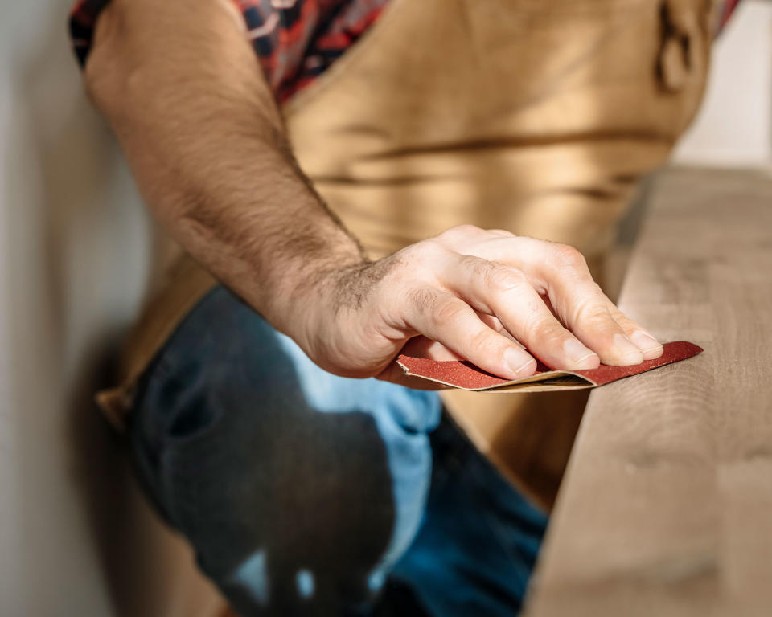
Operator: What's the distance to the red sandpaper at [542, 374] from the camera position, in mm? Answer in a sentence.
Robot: From the lens, the red sandpaper at [542, 374] is about 522 mm away.
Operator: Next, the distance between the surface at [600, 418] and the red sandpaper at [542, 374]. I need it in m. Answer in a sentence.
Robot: The Euclidean distance from the surface at [600, 418] to the red sandpaper at [542, 374] measures 0.035 m.
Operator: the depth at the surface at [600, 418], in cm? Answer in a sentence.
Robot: From where the picture was taken, the surface at [600, 418] is about 50.1 cm away.
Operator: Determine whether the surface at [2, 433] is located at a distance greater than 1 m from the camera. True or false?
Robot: False
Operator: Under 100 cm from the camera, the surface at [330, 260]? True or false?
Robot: True
